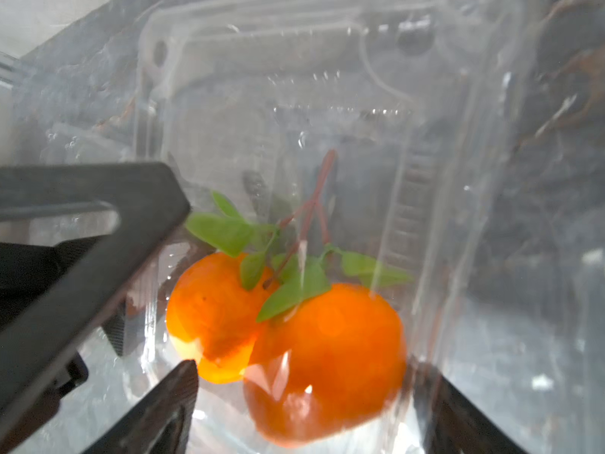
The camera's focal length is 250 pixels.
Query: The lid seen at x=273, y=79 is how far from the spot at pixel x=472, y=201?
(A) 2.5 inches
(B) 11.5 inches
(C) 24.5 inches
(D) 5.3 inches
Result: (D) 5.3 inches
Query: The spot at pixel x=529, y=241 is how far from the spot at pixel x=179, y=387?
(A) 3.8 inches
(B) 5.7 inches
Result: (B) 5.7 inches
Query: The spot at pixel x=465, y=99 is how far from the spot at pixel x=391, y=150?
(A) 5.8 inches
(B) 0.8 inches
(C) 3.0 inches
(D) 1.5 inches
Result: (D) 1.5 inches
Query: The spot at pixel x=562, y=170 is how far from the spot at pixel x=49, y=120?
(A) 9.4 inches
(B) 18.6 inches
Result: (B) 18.6 inches
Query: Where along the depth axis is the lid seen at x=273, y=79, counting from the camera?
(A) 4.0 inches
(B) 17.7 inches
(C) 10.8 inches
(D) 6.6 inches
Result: (D) 6.6 inches
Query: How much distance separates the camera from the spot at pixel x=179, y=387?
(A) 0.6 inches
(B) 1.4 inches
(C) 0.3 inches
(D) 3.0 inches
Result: (D) 3.0 inches
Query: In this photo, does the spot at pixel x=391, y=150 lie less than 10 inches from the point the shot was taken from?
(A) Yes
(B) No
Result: (A) Yes
